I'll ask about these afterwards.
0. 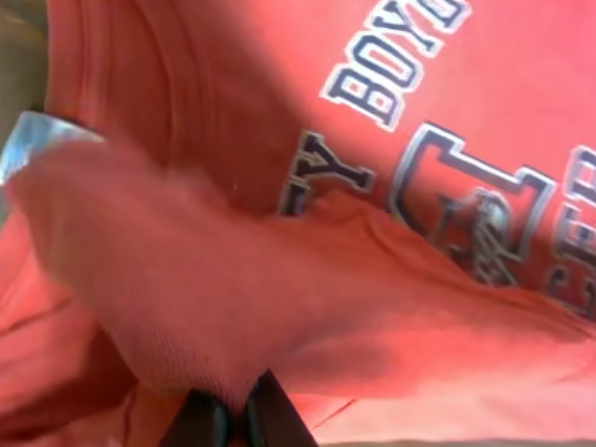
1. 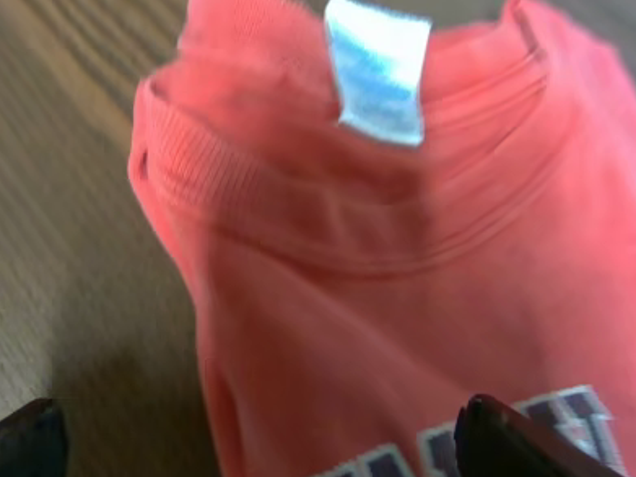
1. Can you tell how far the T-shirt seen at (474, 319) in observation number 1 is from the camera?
Approx. 5.3 in
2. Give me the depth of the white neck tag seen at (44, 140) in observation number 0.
Approx. 7.0 in
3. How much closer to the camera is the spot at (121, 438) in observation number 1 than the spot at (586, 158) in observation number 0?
8.1 in
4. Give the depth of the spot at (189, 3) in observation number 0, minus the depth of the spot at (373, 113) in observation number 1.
2.5 in
